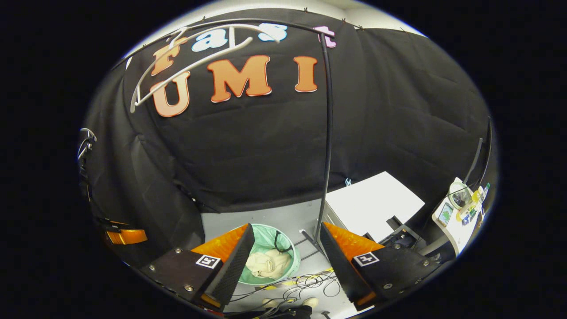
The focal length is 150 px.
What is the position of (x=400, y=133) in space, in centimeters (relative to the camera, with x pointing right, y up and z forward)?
(94.3, 27.0, 82.9)

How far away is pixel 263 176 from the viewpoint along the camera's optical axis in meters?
1.165

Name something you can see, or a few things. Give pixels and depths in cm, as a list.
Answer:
- black rail (328, 133): 47.4 cm

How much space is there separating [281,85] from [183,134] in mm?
775

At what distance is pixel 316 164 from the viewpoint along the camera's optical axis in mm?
1213

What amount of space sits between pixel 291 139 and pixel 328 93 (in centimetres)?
64.6

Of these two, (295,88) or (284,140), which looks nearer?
(295,88)

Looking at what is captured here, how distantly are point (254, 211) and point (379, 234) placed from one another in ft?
4.100

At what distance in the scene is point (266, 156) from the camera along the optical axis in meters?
1.060

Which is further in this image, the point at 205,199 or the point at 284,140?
the point at 205,199

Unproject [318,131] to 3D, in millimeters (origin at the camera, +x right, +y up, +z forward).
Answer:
(265, 275, 1036)

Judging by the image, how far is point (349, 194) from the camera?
0.722 meters

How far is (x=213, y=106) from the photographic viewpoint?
74.8 centimetres

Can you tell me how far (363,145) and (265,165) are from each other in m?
0.965

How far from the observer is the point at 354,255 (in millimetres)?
75

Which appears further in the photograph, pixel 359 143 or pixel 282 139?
pixel 359 143

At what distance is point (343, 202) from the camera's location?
2.245 feet

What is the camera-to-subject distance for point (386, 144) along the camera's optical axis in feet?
3.377
